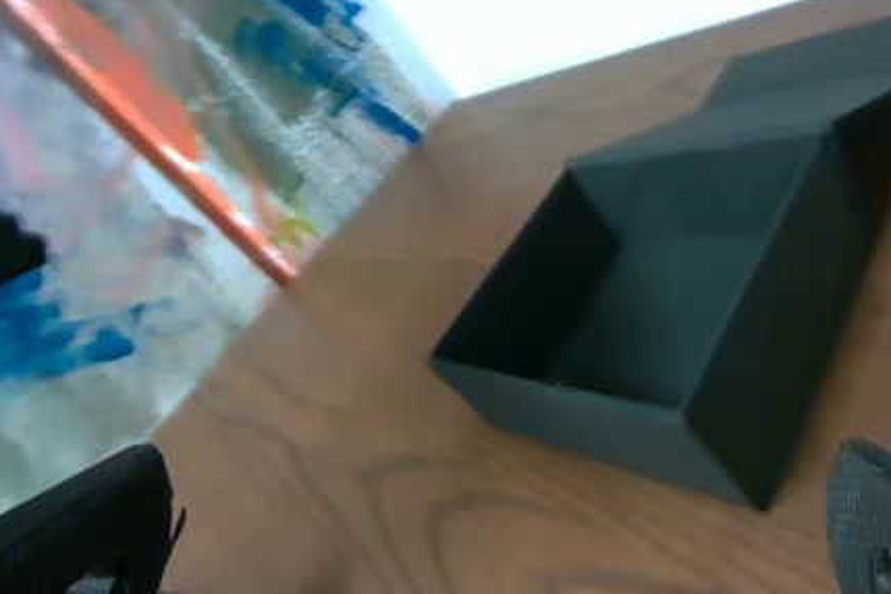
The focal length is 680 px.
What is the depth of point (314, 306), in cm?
84.4
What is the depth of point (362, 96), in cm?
106.7
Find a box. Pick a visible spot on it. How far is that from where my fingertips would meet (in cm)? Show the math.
Where the fingertips would meet: at (486, 498), depth ≈ 9.5 cm
Box: at (634, 347), depth ≈ 43.5 cm
Forward = object depth - fingertip depth = 43.5 - 9.5 = 34.0 cm
Right of the fingertips ≈ 9.5 cm
Down from the fingertips ≈ 2.8 cm
Distance = √(forward² + right² + down²) = √(34.0² + 9.5² + 2.8²) = 35.4 cm
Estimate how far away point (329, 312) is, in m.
0.803
